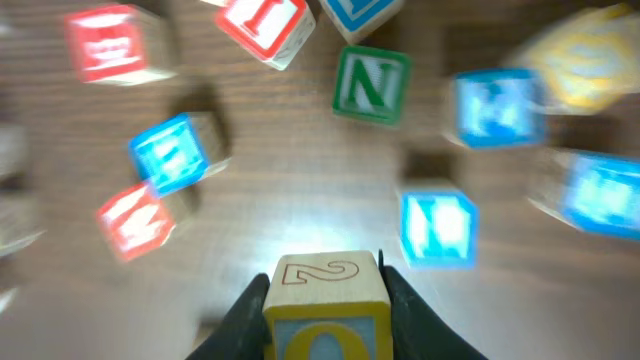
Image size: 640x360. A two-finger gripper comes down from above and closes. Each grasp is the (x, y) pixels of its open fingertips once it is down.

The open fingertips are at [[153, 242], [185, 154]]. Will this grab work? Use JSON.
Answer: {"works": false, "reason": "finger_hits_object"}

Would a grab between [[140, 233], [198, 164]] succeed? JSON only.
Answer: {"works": false, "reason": "finger_hits_object"}

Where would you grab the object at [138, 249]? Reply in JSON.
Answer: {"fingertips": [[116, 129], [238, 212]]}

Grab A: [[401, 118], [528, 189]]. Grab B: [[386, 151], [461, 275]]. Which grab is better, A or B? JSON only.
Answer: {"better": "B", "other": "misses"}

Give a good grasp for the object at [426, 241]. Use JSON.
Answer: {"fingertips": [[375, 213], [479, 215]]}

